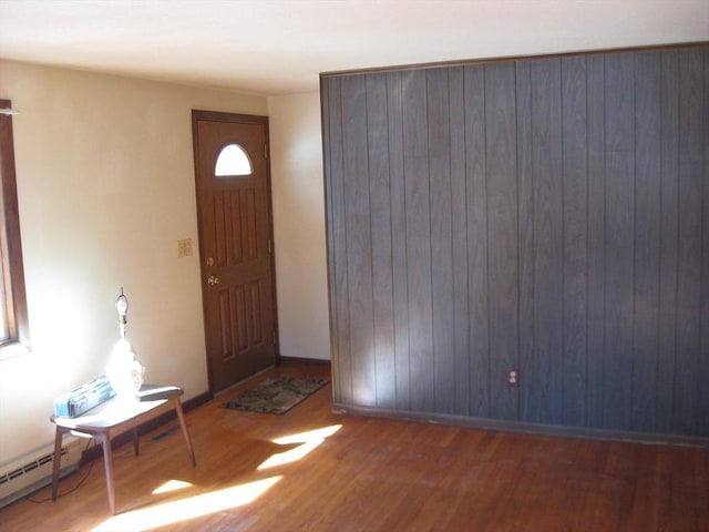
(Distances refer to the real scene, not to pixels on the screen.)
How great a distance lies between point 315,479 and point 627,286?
2.04 m

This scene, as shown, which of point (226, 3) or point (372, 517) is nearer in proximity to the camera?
point (226, 3)

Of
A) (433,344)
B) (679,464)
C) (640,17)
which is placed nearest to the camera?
(640,17)

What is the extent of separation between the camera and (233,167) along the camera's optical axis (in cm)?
544

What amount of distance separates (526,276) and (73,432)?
2626 millimetres

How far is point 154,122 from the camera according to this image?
15.2 ft

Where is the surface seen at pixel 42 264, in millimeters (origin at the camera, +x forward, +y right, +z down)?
(3820, -1650, -9)

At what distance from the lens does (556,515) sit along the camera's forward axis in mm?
3330

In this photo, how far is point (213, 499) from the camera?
144 inches

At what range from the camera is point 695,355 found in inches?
157

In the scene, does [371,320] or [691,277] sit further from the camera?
[371,320]

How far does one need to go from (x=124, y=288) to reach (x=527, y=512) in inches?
104

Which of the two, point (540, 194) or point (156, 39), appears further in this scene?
point (540, 194)

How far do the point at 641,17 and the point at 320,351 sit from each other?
3.70 m

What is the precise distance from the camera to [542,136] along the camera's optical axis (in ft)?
13.6

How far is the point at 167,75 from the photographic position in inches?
173

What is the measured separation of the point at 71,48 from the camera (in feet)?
10.9

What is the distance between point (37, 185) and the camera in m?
3.77

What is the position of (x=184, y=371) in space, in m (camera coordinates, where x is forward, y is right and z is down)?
(4.95, -1.16, 0.72)

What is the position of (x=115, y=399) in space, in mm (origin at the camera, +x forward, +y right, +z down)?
(3846, -1271, 711)

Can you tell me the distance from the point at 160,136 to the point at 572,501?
3.26 meters

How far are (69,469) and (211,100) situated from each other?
8.66ft

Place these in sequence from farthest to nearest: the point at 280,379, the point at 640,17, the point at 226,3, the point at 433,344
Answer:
the point at 280,379 → the point at 433,344 → the point at 640,17 → the point at 226,3
